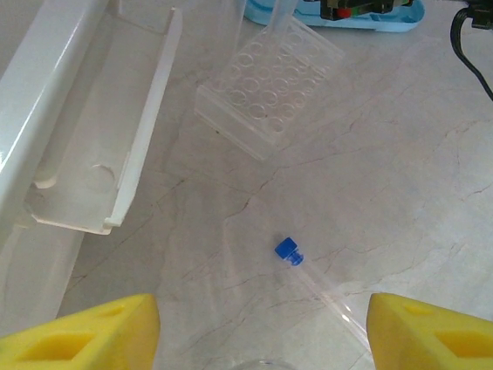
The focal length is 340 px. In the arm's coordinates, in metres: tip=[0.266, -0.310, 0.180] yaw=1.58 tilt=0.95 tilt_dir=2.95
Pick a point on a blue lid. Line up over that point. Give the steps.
Blue lid: at (287, 250)
Spot straight below the gripper: (199, 339)
Offset right in the picture ≈ 0.061 m
Offset up in the picture ≈ 0.061 m
Picture right, in the arm's axes = (cos(yaw), sin(yaw)) = (cos(1.58), sin(1.58)) = (-0.009, 1.000)
Picture up, in the arm's axes = (-sin(yaw), cos(yaw)) = (-1.000, -0.009)
Move = offset right * picture right + offset up * picture up = 0.061 * (-0.009, 1.000) + 0.061 * (-1.000, -0.009) = (-0.062, 0.060) m
Goal = tip + move = (0.266, -0.310) + (-0.062, 0.060) = (0.204, -0.250) m
Length of the move = sqrt((-0.062)^2 + 0.060^2) = 0.086 m
Lined up before the move (within 0.02 m)? 0.086 >= 0.02, so no
